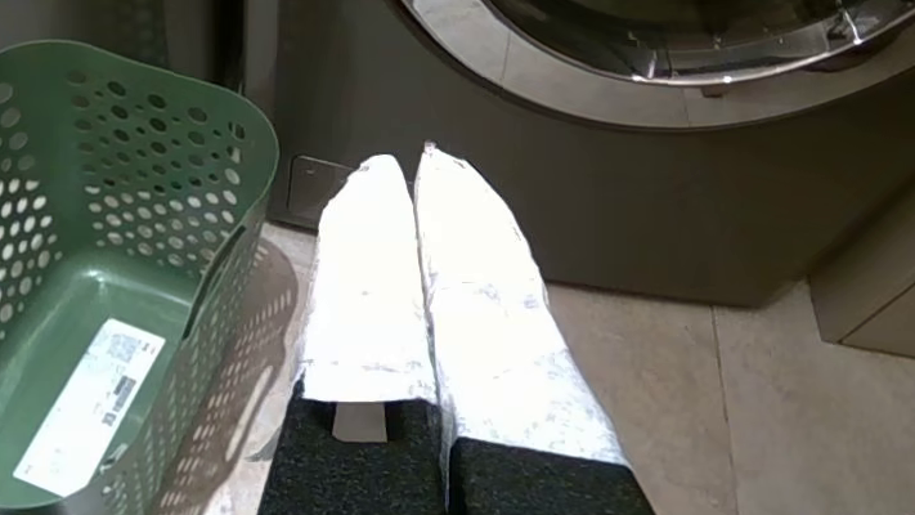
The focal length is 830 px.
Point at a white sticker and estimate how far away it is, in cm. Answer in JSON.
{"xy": [61, 460], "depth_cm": 73.1}
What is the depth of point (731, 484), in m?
0.887
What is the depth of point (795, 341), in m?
1.009
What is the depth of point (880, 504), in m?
0.893
